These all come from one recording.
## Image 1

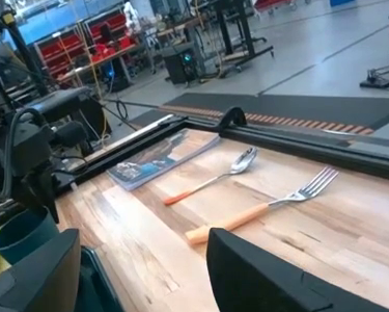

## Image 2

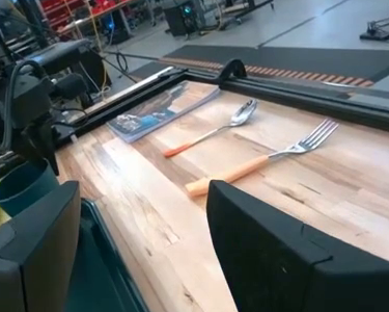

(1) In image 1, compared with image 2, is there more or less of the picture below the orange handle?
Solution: less
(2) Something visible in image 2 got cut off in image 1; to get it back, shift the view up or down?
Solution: down
